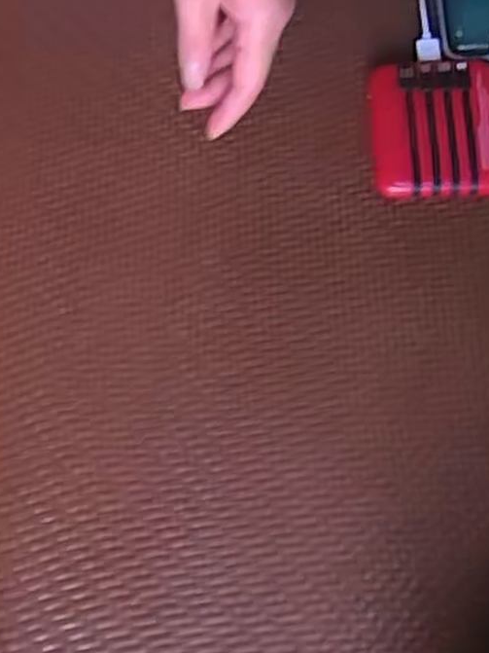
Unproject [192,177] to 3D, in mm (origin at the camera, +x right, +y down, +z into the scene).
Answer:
(-35, -100, 508)

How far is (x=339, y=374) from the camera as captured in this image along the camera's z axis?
0.470 metres

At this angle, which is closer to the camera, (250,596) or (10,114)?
(250,596)

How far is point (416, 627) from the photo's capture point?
1.460 feet

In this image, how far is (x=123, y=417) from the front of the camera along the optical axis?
1.540ft

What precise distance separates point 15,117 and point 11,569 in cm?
29.1

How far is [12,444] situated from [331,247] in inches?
9.00

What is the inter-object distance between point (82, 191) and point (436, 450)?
0.278m

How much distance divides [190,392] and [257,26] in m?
0.216

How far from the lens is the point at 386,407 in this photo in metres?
0.465

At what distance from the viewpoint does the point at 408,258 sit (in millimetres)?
494

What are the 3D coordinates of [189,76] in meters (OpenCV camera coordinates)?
(-0.032, -0.143, 0.431)

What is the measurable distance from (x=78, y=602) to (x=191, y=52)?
12.20 inches

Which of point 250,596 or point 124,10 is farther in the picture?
point 124,10

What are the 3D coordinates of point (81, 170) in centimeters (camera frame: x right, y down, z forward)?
(-11.0, -10.5, 51.1)

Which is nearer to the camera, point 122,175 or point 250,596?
point 250,596

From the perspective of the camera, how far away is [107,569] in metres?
0.444

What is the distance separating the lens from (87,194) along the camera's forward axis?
507mm

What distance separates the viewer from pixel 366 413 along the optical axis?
46.5 cm

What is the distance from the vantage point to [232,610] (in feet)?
1.467

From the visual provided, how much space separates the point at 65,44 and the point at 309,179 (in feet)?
0.654
